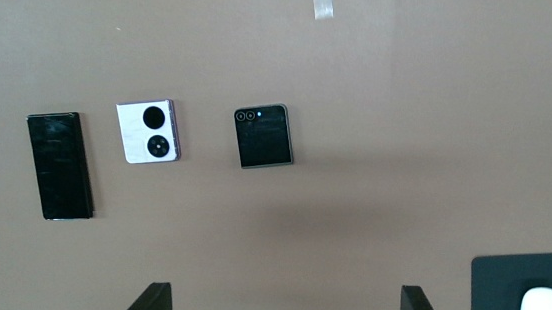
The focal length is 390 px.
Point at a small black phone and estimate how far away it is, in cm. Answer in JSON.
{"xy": [54, 132], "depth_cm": 54.8}
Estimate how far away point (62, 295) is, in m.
0.60
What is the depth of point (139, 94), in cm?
54.2
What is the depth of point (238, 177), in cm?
55.4
